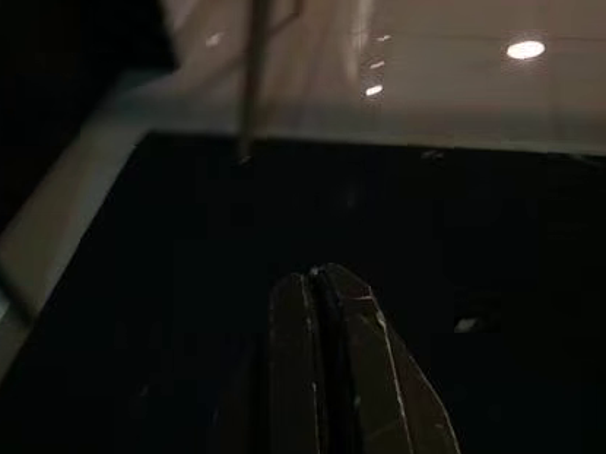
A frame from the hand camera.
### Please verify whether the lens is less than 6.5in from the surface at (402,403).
Yes.

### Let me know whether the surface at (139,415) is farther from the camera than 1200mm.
No.

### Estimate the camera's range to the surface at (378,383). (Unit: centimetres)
About 7.6cm.

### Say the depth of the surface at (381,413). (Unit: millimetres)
About 72mm.

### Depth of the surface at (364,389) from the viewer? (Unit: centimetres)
About 7.4cm.

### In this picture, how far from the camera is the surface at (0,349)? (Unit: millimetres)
About 934mm.

